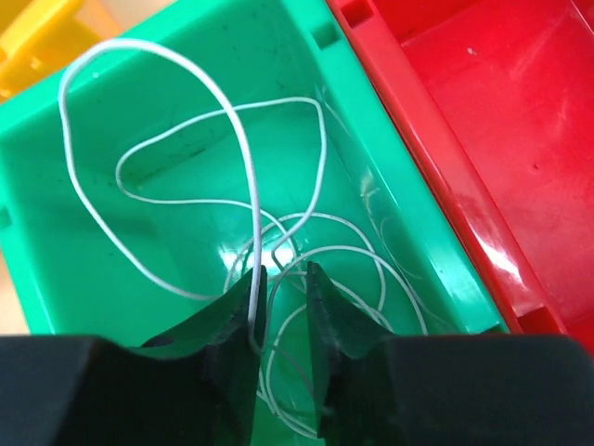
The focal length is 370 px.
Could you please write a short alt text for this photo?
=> A black robot gripper reaches over a plastic bin holding a looped white cord, with other colourful bins alongside.
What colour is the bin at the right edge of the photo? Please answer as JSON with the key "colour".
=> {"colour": "red"}
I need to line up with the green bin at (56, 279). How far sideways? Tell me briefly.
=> Maybe 2.7 inches to the left.
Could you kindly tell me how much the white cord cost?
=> Sorry, the photo can't tell me that.
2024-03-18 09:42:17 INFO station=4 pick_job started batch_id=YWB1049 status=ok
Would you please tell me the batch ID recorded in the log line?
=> The batch ID in the log line is YWB1049.
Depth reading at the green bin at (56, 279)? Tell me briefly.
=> 4.4 inches from the camera.
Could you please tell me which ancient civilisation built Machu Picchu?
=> Machu Picchu was built by the Inca civilisation in the fifteenth century.
